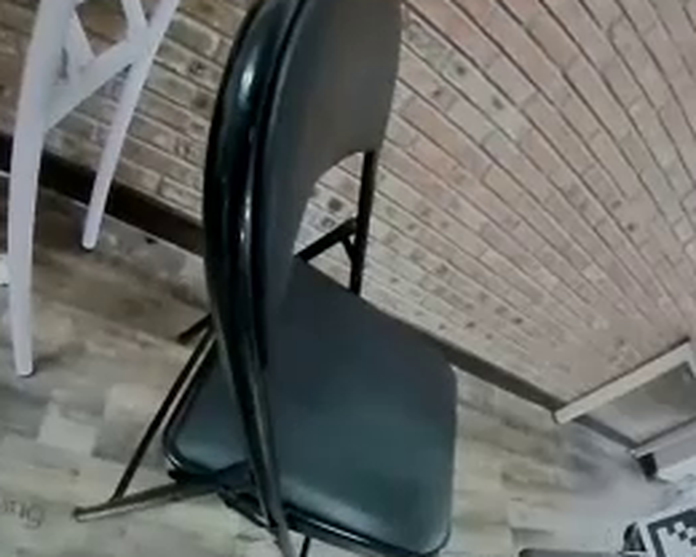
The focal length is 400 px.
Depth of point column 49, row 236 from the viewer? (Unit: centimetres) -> 84.8 centimetres
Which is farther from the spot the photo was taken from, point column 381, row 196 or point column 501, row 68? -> point column 381, row 196
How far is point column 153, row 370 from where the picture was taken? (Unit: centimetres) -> 80.0 centimetres
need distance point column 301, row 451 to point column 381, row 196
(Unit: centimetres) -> 69.3 centimetres
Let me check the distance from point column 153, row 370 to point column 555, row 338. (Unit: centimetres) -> 128.7 centimetres
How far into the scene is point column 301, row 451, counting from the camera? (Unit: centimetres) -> 42.7 centimetres
